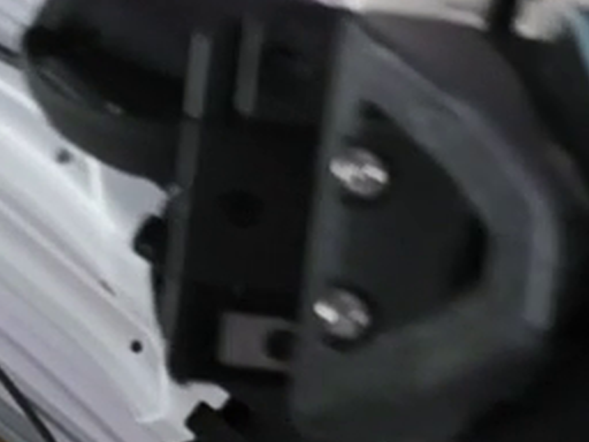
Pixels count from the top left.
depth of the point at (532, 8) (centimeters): 19.9
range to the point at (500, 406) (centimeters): 13.9
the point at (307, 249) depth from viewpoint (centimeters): 19.4
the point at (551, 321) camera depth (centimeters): 11.4
